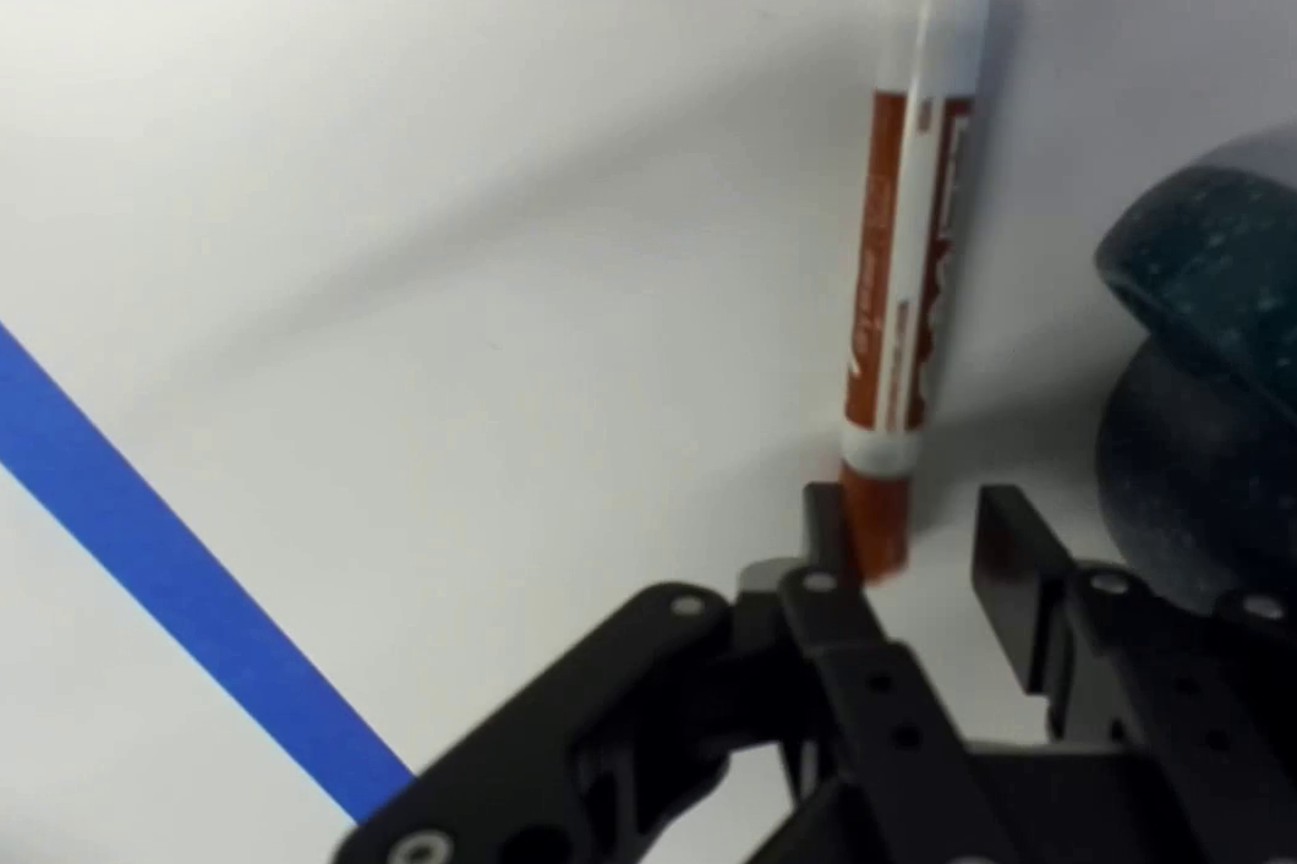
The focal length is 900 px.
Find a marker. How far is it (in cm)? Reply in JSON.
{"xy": [928, 71], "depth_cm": 15.7}
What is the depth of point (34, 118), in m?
0.165
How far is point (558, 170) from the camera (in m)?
0.174
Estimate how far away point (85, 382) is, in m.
0.187
